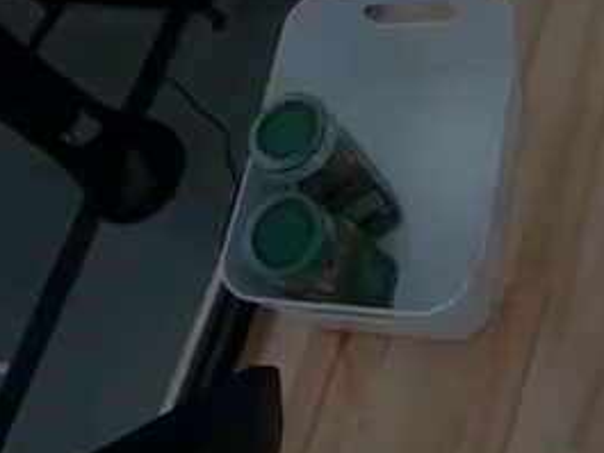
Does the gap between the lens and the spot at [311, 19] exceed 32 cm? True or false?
True
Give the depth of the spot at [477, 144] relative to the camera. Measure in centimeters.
About 45.5 cm
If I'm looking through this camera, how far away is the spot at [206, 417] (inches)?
About 3.4 in
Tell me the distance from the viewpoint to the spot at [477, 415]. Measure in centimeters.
About 39.3 cm
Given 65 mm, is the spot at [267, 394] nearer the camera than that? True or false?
False
